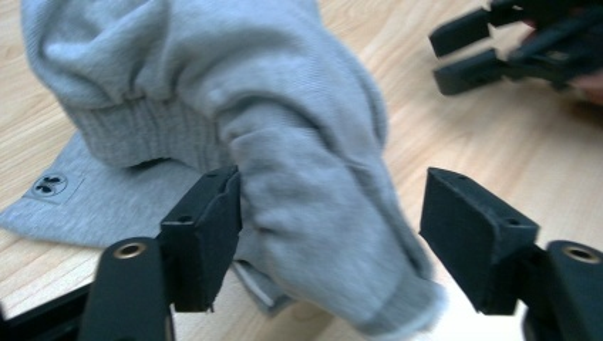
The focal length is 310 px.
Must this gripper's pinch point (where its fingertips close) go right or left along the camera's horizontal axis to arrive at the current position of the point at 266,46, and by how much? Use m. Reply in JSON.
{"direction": "left", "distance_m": 0.021}

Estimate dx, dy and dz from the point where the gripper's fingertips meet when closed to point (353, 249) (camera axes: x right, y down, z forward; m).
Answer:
(0.006, 0.017, -0.018)

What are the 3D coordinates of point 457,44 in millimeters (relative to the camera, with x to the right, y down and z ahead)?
(119, -96, 234)

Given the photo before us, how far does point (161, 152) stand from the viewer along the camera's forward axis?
17.3 centimetres

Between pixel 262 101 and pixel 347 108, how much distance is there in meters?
0.034

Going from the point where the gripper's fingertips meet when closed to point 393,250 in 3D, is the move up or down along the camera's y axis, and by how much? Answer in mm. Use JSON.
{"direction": "down", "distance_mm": 19}

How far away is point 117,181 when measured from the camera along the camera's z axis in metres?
0.181

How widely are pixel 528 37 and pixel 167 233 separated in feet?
0.859

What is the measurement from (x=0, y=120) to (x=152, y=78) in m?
0.143

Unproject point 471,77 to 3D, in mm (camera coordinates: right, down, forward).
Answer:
(114, -63, 207)

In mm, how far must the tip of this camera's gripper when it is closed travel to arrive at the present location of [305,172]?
21

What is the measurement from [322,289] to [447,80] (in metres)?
0.181

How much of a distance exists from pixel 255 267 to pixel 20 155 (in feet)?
0.527

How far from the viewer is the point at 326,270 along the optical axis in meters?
0.093

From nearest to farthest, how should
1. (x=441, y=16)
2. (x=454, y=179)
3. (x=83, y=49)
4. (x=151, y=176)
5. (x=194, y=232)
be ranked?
(x=194, y=232)
(x=454, y=179)
(x=83, y=49)
(x=151, y=176)
(x=441, y=16)

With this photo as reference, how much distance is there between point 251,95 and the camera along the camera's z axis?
0.332ft

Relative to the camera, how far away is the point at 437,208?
0.091 m

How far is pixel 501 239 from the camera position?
6.7cm

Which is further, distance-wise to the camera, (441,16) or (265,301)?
(441,16)

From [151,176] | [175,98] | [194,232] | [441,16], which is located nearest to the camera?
[194,232]

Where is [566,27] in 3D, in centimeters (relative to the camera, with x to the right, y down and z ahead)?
(15.6, -8.4, 18.1)

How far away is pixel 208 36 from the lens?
0.367 feet

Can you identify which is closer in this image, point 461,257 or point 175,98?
point 461,257

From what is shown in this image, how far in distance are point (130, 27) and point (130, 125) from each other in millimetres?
63

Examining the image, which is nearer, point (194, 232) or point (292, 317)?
point (194, 232)

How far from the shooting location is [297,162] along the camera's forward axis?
0.097 m

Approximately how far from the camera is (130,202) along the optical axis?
0.572 ft
